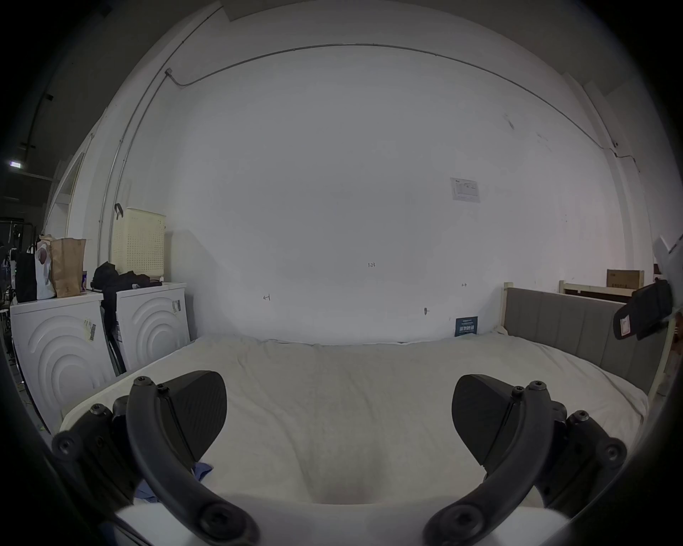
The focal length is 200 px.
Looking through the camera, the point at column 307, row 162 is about one hundred sixteen centimetres away.
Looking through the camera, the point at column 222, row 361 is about seventy-seven centimetres away.
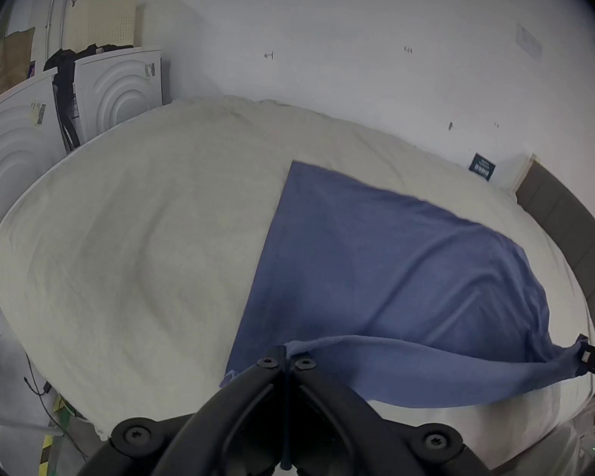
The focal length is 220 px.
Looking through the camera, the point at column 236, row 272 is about twenty-three centimetres away.
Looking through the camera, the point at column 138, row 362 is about fourteen centimetres away.
